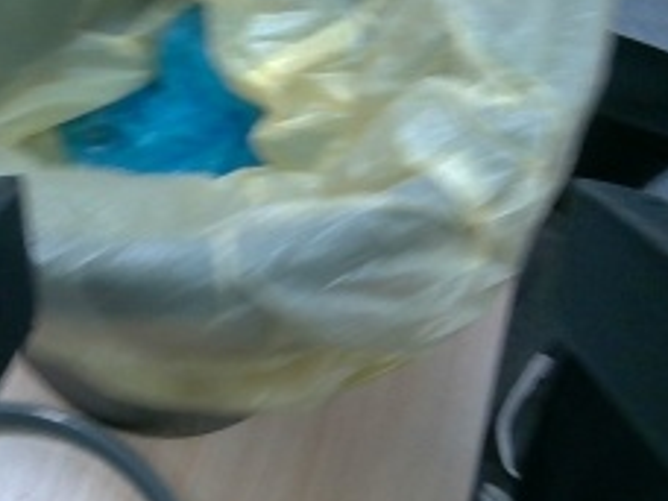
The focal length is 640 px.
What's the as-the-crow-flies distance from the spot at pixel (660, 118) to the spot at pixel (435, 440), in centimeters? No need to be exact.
30cm.
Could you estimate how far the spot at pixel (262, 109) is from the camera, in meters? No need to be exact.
0.29m.
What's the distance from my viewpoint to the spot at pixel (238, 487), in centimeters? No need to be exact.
35cm.
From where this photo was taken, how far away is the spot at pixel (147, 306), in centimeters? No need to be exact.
13cm.
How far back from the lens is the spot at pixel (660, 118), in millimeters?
497mm.
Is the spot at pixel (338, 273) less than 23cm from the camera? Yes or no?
Yes.
